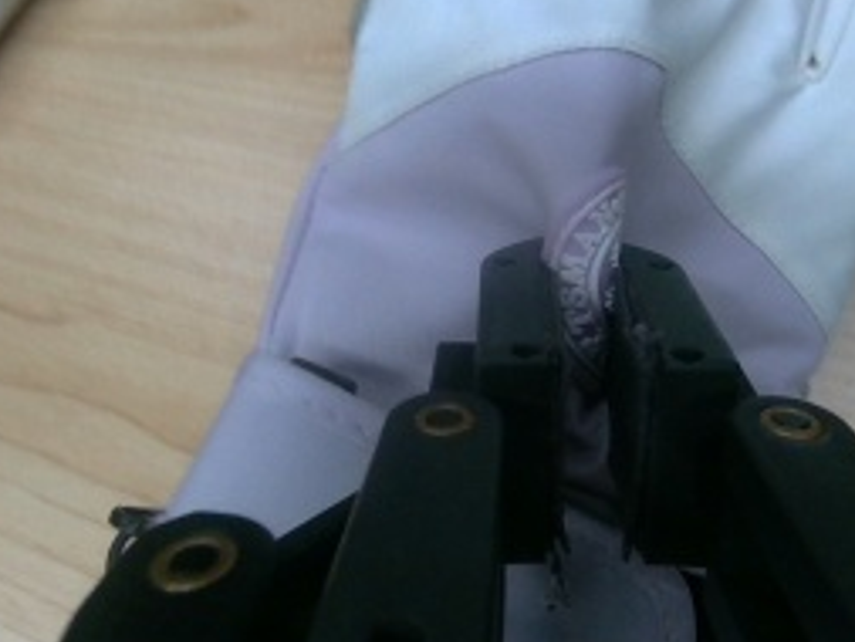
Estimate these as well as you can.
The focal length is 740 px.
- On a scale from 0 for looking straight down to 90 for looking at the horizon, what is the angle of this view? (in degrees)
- 22 degrees.
